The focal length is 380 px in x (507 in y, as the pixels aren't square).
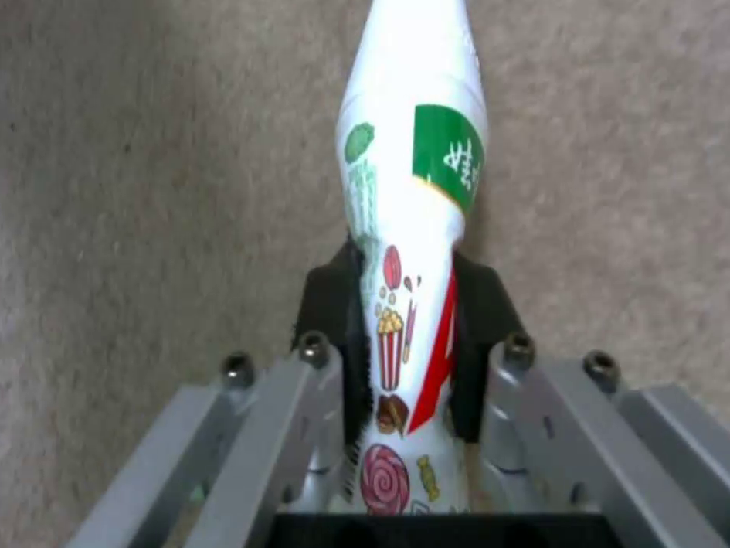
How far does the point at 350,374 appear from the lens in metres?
0.09

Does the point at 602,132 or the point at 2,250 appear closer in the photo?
the point at 602,132

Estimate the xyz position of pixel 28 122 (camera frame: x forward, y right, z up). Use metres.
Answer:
(0.195, -0.176, 0.059)

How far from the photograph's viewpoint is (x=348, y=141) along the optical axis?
11.0 cm

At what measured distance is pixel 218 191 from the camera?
164mm

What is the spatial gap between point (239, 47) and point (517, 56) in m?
0.12

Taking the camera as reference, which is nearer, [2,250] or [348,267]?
[348,267]

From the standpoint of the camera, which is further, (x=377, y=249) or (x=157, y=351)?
(x=157, y=351)

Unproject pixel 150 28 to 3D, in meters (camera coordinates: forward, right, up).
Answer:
(0.185, -0.107, 0.092)

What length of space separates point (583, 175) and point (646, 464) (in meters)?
0.10

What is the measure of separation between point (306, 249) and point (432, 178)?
66mm

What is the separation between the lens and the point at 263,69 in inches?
6.58

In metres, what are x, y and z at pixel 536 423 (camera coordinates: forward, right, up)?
(0.076, 0.035, -0.023)

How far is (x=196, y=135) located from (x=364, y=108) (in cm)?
9.9

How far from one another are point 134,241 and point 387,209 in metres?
0.13

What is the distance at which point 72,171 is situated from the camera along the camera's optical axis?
7.24 inches

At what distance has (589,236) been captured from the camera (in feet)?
0.43

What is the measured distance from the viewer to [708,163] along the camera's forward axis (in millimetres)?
124

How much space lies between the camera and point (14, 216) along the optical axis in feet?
0.62

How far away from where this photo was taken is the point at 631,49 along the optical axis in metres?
0.13

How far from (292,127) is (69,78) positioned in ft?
0.42
